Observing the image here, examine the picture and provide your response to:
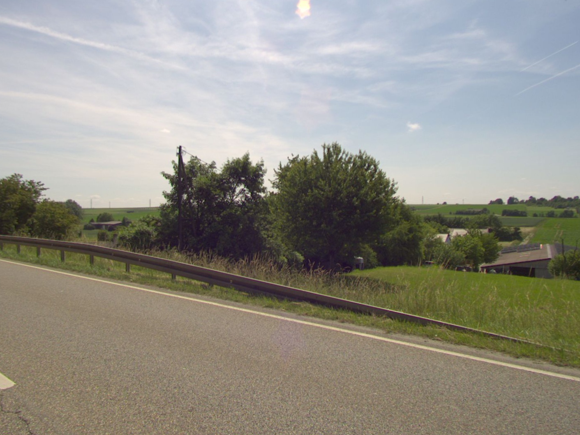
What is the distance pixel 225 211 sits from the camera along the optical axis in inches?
1278

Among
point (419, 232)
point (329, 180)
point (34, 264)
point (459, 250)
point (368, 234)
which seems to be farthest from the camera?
point (419, 232)

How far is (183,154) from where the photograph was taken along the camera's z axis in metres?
32.9

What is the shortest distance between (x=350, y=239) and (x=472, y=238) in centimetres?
5952

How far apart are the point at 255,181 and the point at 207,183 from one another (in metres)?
4.43

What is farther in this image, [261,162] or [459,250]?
[459,250]

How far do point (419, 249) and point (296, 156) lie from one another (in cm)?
3214

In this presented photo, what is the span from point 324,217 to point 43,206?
1655 cm

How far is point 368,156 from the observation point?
2632 cm

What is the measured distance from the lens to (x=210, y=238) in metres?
32.7

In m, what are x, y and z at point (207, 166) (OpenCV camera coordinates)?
(-7.37, -4.42, 35.99)

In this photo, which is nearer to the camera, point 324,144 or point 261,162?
point 324,144

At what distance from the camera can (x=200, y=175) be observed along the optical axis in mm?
37834

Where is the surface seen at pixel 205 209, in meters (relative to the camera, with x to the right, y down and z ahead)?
(-6.83, -0.59, 32.77)

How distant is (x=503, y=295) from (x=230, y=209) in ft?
64.8

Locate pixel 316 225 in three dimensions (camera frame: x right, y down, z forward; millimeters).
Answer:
(1551, 480, 24331)

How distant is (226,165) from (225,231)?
6.02m

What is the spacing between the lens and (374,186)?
82.0ft

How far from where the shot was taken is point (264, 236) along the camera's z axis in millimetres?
33244

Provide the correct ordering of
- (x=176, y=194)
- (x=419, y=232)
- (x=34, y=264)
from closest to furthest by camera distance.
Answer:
(x=34, y=264) < (x=176, y=194) < (x=419, y=232)

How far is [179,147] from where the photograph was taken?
1295 inches

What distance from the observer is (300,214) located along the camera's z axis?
25.4 metres

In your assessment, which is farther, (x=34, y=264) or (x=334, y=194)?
(x=334, y=194)
